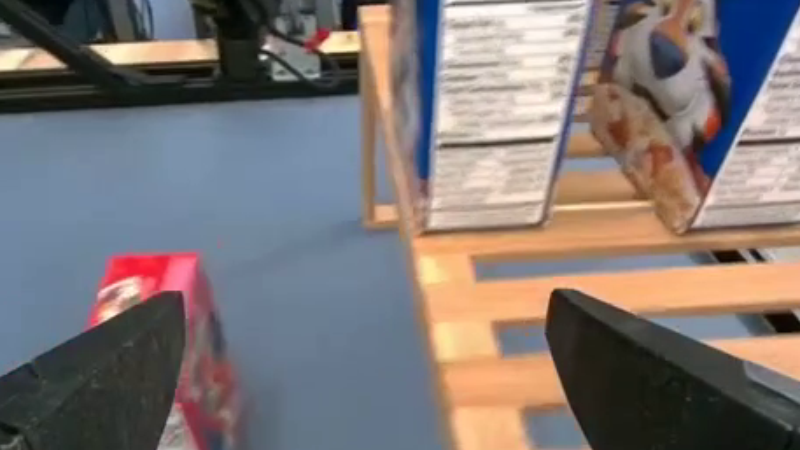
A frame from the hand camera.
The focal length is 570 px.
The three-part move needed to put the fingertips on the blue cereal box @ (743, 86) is 4.0in right, 1.5in up and 2.3in forward.
